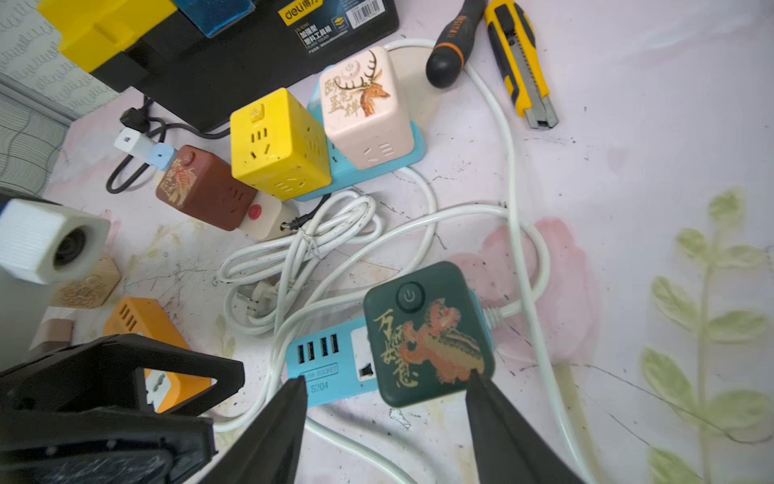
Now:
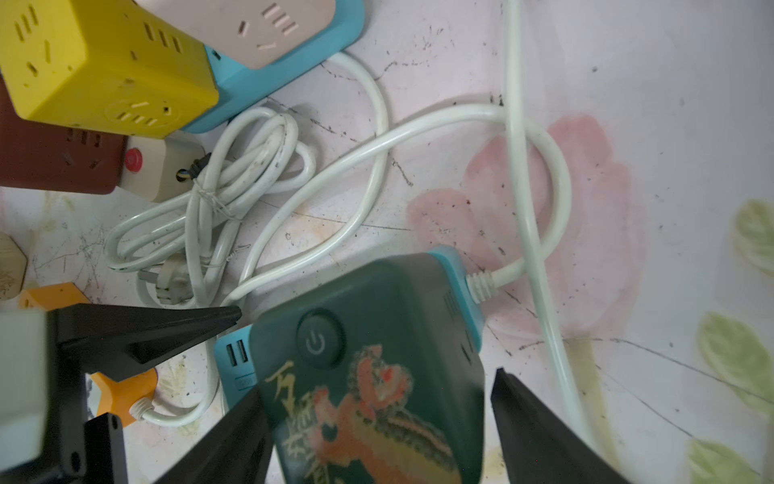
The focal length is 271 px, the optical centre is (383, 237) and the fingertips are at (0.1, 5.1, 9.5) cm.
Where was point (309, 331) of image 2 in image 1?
[406, 290]
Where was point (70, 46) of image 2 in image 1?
[282, 148]
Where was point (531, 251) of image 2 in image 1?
[526, 295]
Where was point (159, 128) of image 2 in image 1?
[288, 194]
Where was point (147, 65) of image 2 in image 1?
[309, 160]
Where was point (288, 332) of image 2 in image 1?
[390, 293]
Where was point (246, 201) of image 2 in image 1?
[331, 246]
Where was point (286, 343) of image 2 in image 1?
[390, 298]
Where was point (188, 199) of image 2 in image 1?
[291, 239]
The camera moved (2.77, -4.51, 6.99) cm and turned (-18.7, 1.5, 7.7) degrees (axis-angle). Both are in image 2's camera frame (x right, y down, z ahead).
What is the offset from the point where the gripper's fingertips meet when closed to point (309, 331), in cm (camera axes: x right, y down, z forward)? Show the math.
Same point in image 1: (406, 290)
Lens distortion: small
Corrected for the turn = (406, 290) rotated by (18.7, -1.5, -7.7) degrees = (400, 198)
Shift in y = 198 - 331 = -133 px
Pixels from centre = 198 - 237 = -39 px
Depth = (focal length × move down - pixels from centre × move ahead) / shift = (271 × (-4.51) - (-39) × 6.99) / (-133) = (-1222.21 - (-272.61)) / (-133) = -949.6 / (-133) = 7.1 cm
Right of the camera ≈ -1.9 cm
Down from the camera ≈ 2.3 cm
From the fingertips = (right, down, depth) - fingertips = (-1.9, 2.3, 7.1) - (0.1, 5.1, 9.5) = (-2.0, -2.8, -2.4) cm
Between the fingers? no
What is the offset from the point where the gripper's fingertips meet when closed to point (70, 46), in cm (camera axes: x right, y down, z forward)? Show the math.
Same point in image 1: (282, 148)
Lens distortion: small
Corrected for the turn = (282, 148) rotated by (18.7, -1.5, -7.7) degrees = (235, 51)
Shift in x = 235 - 70 = 165 px
Pixels from centre = 235 - 383 = -148 px
Depth = (focal length × move right - pixels from centre × move ahead) / shift = (271 × 2.77 - (-148) × 6.99) / 165 = (750.67 - (-1034.52)) / 165 = 1785.19 / 165 = 10.8 cm
Right of the camera ≈ -12.5 cm
Down from the camera ≈ -7.1 cm
From the fingertips = (right, down, depth) - fingertips = (-12.5, -7.1, 10.8) - (0.1, 5.1, 9.5) = (-12.6, -12.2, 1.3) cm
Between the fingers? no
